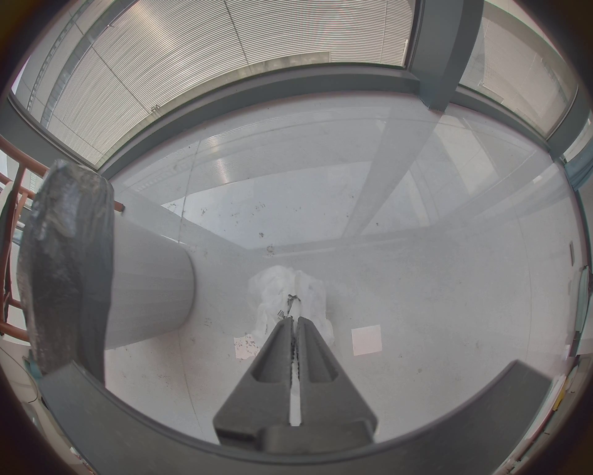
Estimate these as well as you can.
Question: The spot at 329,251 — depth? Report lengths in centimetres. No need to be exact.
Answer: The camera is 23 centimetres from the spot at 329,251.

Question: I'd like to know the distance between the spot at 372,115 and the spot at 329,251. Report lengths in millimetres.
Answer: Just about 339 millimetres.

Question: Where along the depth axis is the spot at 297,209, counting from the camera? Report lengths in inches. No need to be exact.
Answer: It's roughly 10 inches from the lens.

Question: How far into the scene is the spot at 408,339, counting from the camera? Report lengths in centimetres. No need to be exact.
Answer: 18 centimetres.

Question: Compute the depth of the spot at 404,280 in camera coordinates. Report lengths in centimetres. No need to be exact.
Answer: Its depth is about 20 centimetres.

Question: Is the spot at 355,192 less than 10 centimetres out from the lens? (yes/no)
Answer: No

